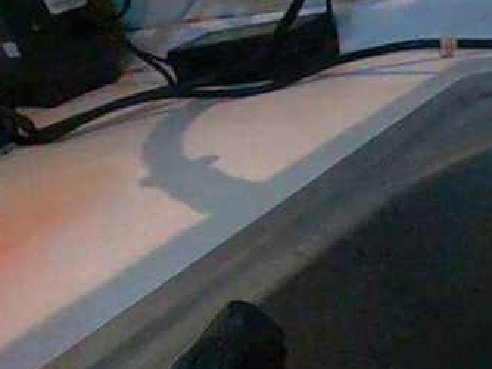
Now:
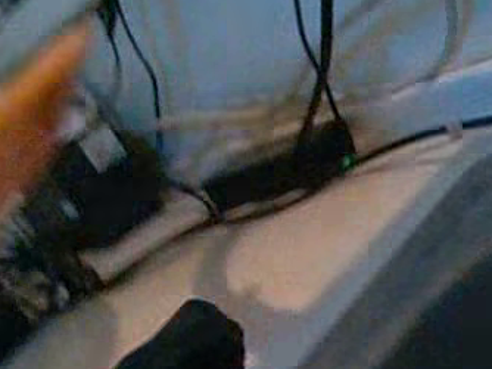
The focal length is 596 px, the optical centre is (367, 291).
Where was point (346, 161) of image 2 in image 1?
[328, 56]
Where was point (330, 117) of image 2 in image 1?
[321, 8]
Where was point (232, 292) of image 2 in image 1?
[185, 158]
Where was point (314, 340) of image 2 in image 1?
[270, 207]
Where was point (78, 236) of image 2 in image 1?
[16, 82]
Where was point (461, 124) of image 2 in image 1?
[456, 43]
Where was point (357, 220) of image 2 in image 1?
[331, 112]
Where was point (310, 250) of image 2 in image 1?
[276, 131]
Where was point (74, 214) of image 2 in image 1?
[15, 56]
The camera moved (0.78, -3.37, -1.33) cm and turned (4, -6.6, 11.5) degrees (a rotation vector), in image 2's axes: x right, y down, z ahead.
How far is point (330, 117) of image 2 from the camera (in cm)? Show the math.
Match in image 1: (321, 8)
Lens distortion: small
With the camera's turn undone = (321, 8) rotated by (-4, 6.6, -11.5) degrees = (340, 66)
Parallax in y = 66 − 117 = -51 px
Pixels from centre = 66 − 291 = -225 px
Depth = (focal length × move down − pixels from centre × move ahead) ÷ parallax = (596 × (-3.37) − (-225) × (-1.33)) ÷ (-51) = (-2008.52 − 299.25) ÷ (-51) = -2307.77 ÷ (-51) = 45.3 cm
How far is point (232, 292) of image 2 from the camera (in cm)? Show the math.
Match in image 1: (185, 158)
Lens distortion: small
With the camera's turn undone = (185, 158) rotated by (-4, 6.6, -11.5) degrees = (241, 235)
Parallax in y = 235 − 292 = -57 px
Pixels from centre = 235 − 291 = -56 px
Depth = (focal length × move down − pixels from centre × move ahead) ÷ parallax = (596 × (-3.37) − (-56) × (-1.33)) ÷ (-57) = (-2008.52 − 74.48) ÷ (-57) = -2083 ÷ (-57) = 36.5 cm
